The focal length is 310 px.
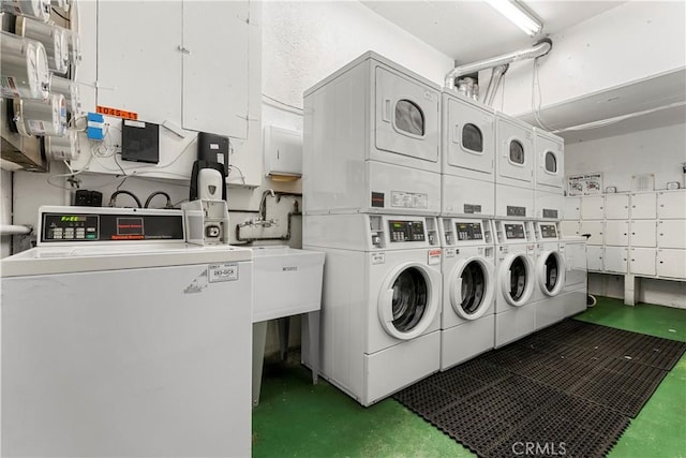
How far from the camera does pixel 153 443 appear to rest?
42.0 inches

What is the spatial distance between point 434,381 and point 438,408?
1.10 ft

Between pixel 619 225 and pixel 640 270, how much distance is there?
0.69 meters

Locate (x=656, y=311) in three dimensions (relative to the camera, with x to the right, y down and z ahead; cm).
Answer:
(432, 114, 423)

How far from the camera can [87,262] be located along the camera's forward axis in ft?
3.11

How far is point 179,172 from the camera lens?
2.02 m

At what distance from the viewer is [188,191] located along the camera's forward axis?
218 centimetres

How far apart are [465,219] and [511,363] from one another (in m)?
1.26

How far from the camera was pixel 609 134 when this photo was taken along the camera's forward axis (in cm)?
493

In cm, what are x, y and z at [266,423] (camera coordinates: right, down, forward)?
(-44, 112, 178)

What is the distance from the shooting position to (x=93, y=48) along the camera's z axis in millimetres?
1738

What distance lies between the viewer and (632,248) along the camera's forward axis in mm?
4480

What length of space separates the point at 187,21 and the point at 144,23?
10.2 inches

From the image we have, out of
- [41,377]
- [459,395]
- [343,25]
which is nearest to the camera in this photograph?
[41,377]

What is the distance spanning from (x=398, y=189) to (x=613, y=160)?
5.07 m

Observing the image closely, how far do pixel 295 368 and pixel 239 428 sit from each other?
1266mm

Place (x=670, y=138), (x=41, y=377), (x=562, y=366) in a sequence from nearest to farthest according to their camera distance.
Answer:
(x=41, y=377) < (x=562, y=366) < (x=670, y=138)

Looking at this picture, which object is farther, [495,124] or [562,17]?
[562,17]

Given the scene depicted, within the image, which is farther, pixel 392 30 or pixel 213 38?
pixel 392 30

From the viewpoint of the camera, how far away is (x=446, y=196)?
2365 mm

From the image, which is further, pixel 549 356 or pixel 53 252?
pixel 549 356

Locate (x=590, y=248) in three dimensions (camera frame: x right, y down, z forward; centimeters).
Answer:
(394, 31, 490)

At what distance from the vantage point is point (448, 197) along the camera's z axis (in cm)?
238
